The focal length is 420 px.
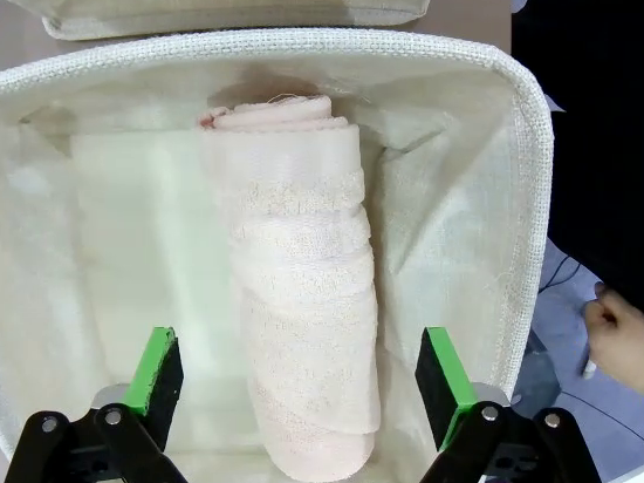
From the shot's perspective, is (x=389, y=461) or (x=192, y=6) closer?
(x=192, y=6)

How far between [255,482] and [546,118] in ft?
0.90

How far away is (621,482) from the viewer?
0.45 meters

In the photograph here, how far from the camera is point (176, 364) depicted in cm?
12.5

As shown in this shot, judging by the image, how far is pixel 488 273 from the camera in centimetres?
16.2

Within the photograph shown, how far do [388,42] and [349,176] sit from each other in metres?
0.07

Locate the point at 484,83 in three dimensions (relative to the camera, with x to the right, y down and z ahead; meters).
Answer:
(0.056, -0.054, 0.134)

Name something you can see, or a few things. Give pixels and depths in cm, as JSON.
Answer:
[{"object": "pink towel", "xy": [297, 299], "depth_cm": 17.7}, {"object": "basket", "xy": [516, 181], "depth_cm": 14.0}]

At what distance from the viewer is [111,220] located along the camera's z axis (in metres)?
0.22

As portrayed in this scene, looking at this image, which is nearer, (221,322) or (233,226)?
(233,226)

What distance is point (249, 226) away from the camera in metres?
0.17

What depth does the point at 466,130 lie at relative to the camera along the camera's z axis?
0.16 metres

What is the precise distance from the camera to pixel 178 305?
0.25 meters

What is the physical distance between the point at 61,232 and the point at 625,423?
2.12 metres

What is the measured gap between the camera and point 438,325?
19.8cm

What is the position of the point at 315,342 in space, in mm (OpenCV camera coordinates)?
(-3, 45, 185)

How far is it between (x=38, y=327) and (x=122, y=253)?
6.9 cm

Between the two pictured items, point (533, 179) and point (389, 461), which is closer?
point (533, 179)
